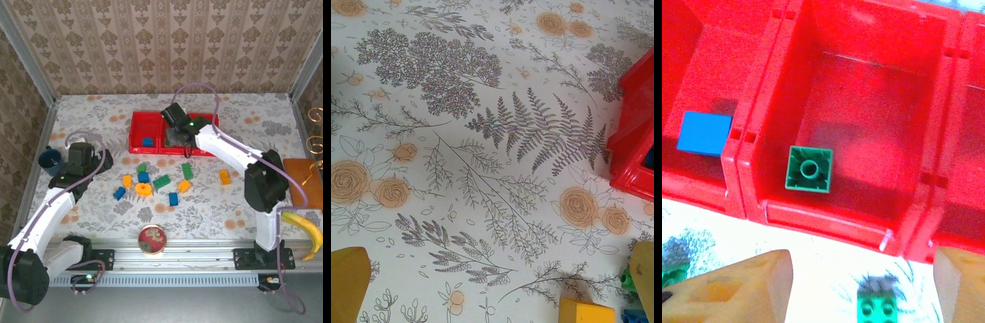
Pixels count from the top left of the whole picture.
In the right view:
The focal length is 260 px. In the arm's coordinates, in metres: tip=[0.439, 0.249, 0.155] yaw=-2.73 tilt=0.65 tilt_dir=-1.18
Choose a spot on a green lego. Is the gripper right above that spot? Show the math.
Green lego: at (876, 307)
Spot straight below the gripper: (860, 239)
Error right in the image ≈ 0.012 m
Error up in the image ≈ -0.052 m
Image right, in the arm's axes = (cos(yaw), sin(yaw)) = (cos(-2.73), sin(-2.73)) = (-0.916, -0.400)
Image up, in the arm's axes = (-sin(yaw), cos(yaw)) = (0.400, -0.916)
Move = error right · image right + error up · image up = 0.012 · (-0.916, -0.400) + (-0.052) · (0.400, -0.916) = (-0.032, 0.043) m
New position = tip + move = (0.439, 0.249) + (-0.032, 0.043) = (0.407, 0.292) m
Distance to move = √((-0.032)² + 0.043²) = 0.054 m
Lined up (within 0.02 m)? 0.054 ≥ 0.02, so no
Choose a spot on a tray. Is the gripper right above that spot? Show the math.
Tray: at (831, 220)
Spot straight below the gripper: (860, 239)
Error right in the image ≈ -0.020 m
Error up in the image ≈ 0.014 m
Image right, in the arm's axes = (cos(yaw), sin(yaw)) = (cos(-2.73), sin(-2.73)) = (-0.916, -0.400)
Image up, in the arm's axes = (-sin(yaw), cos(yaw)) = (0.400, -0.916)
Move = error right · image right + error up · image up = -0.020 · (-0.916, -0.400) + 0.014 · (0.400, -0.916) = (0.024, -0.005) m
New position = tip + move = (0.439, 0.249) + (0.024, -0.005) = (0.463, 0.244) m
Distance to move = √(0.024² + (-0.005)²) = 0.025 m
Lined up (within 0.02 m)? 0.025 ≥ 0.02, so no
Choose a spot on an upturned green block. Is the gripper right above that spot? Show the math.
Upturned green block: at (809, 169)
Spot straight below the gripper: (860, 239)
Error right in the image ≈ -0.039 m
Error up in the image ≈ 0.053 m
Image right, in the arm's axes = (cos(yaw), sin(yaw)) = (cos(-2.73), sin(-2.73)) = (-0.916, -0.400)
Image up, in the arm's axes = (-sin(yaw), cos(yaw)) = (0.400, -0.916)
Move = error right · image right + error up · image up = -0.039 · (-0.916, -0.400) + 0.053 · (0.400, -0.916) = (0.057, -0.033) m
New position = tip + move = (0.439, 0.249) + (0.057, -0.033) = (0.496, 0.216) m
Distance to move = √(0.057² + (-0.033)²) = 0.066 m
Lined up (within 0.02 m)? 0.066 ≥ 0.02, so no
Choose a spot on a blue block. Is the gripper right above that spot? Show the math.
Blue block: at (704, 133)
Spot straight below the gripper: (860, 239)
Error right in the image ≈ -0.124 m
Error up in the image ≈ 0.084 m
Image right, in the arm's axes = (cos(yaw), sin(yaw)) = (cos(-2.73), sin(-2.73)) = (-0.916, -0.400)
Image up, in the arm's axes = (-sin(yaw), cos(yaw)) = (0.400, -0.916)
Move = error right · image right + error up · image up = -0.124 · (-0.916, -0.400) + 0.084 · (0.400, -0.916) = (0.147, -0.027) m
New position = tip + move = (0.439, 0.249) + (0.147, -0.027) = (0.586, 0.222) m
Distance to move = √(0.147² + (-0.027)²) = 0.149 m
Lined up (within 0.02 m)? 0.149 ≥ 0.02, so no
